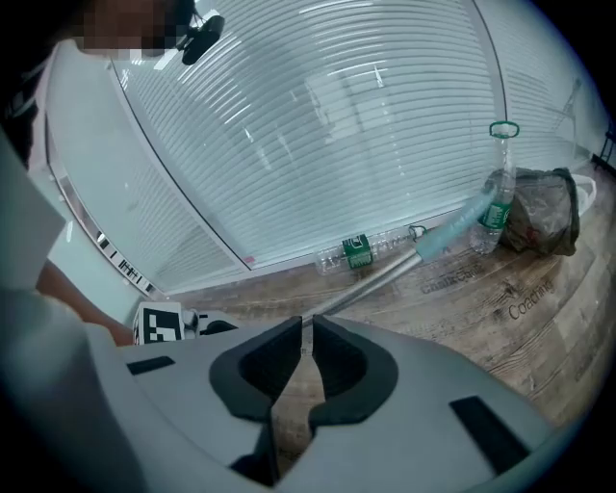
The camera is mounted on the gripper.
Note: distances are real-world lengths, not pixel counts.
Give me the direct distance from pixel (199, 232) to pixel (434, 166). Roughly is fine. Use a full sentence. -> The segment joining pixel (199, 232) and pixel (434, 166) has a length of 83 cm.
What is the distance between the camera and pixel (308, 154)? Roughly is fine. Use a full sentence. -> The range from the camera to pixel (308, 154) is 33 cm.
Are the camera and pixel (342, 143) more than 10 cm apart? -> yes
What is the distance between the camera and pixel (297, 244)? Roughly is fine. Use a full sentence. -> Relative to the camera, pixel (297, 244) sits at a depth of 52 cm.
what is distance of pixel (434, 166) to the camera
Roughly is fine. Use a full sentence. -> Seen from the camera, pixel (434, 166) lies at a depth of 31 cm.
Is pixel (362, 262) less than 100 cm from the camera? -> yes
